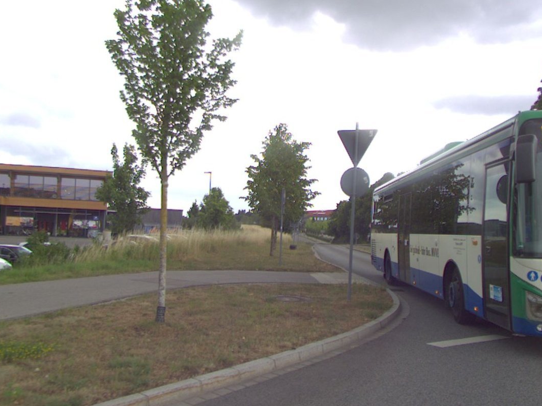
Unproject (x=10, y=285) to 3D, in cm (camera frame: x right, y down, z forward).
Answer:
(-534, 164, 998)

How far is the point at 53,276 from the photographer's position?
39.4 ft

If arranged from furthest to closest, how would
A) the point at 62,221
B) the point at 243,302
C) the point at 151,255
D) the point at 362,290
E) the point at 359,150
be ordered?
the point at 62,221 → the point at 151,255 → the point at 362,290 → the point at 359,150 → the point at 243,302

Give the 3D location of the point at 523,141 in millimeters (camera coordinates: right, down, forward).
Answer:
(2782, -657, 5833)

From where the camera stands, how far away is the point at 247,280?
13200 millimetres

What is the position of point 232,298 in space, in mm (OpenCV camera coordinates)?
(-750, 1777, 9676)

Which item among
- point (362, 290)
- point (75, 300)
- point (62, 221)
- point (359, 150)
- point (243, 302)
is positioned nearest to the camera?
point (75, 300)

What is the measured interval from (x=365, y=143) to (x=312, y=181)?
14705mm

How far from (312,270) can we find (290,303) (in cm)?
859

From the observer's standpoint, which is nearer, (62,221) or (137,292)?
(137,292)

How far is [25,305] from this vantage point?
25.6 feet

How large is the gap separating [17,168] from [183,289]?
183 feet

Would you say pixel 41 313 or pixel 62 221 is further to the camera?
pixel 62 221

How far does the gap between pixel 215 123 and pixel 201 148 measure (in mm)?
399

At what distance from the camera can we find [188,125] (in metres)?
6.97

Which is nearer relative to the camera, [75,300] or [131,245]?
[75,300]

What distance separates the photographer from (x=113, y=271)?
14.0 m

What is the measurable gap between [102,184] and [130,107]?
19.1m

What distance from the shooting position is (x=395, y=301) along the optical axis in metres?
10.0

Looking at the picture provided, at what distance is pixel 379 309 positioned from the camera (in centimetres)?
870

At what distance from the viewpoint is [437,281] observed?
988 cm

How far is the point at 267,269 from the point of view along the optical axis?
17262mm

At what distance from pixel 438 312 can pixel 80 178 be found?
60.4 m
